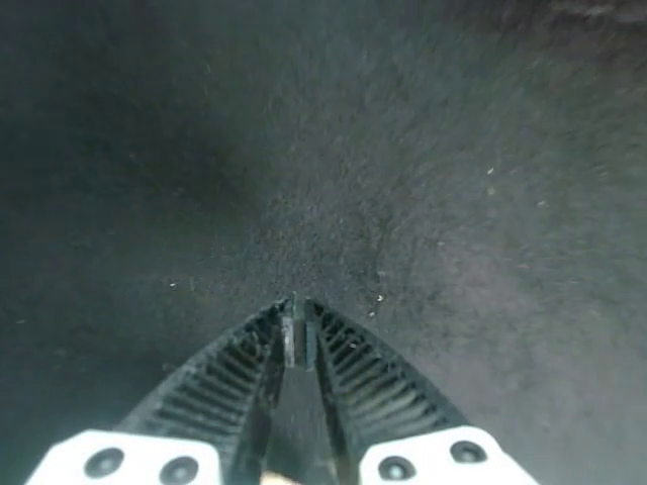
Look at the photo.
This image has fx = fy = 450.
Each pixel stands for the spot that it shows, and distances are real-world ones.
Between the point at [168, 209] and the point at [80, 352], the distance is 7 cm.
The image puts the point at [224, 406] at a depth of 9 cm.
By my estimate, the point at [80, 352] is 18 cm from the camera.
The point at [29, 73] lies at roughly 18 cm from the camera.
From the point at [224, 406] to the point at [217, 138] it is 12 cm.
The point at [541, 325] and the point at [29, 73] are 23 cm apart.
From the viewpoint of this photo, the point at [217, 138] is 18 cm away.
